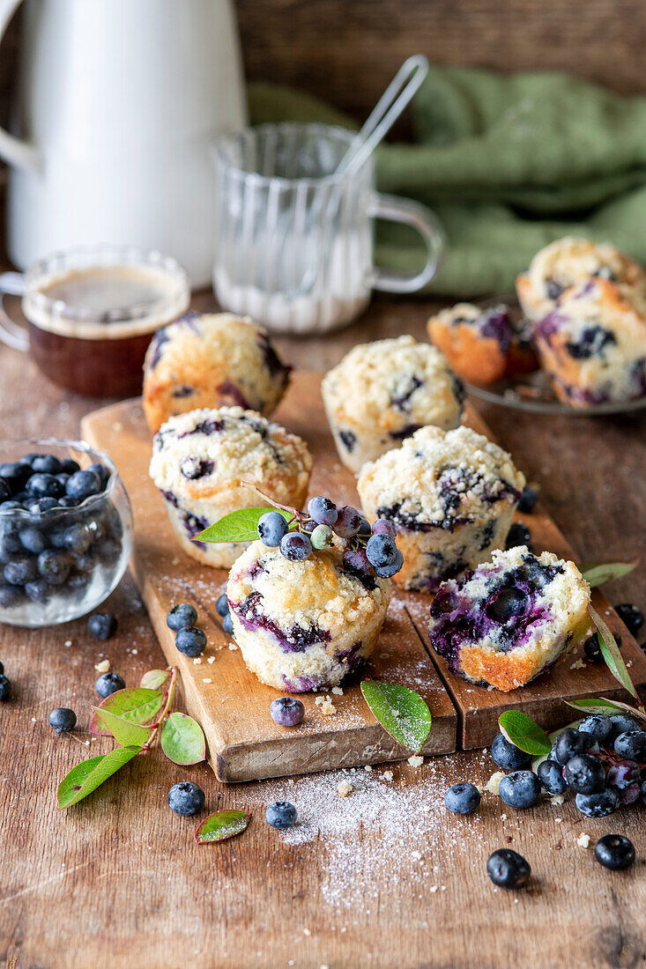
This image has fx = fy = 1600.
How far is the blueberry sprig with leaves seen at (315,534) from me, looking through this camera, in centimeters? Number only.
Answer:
61.5
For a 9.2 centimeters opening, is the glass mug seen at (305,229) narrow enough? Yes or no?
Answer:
no
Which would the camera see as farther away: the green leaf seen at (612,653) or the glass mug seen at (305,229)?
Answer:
glass mug
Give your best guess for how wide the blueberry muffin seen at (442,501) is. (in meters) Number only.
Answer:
0.071
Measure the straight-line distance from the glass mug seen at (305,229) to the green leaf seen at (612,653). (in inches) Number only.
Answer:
14.6
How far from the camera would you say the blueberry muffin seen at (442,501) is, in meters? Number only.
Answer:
0.673
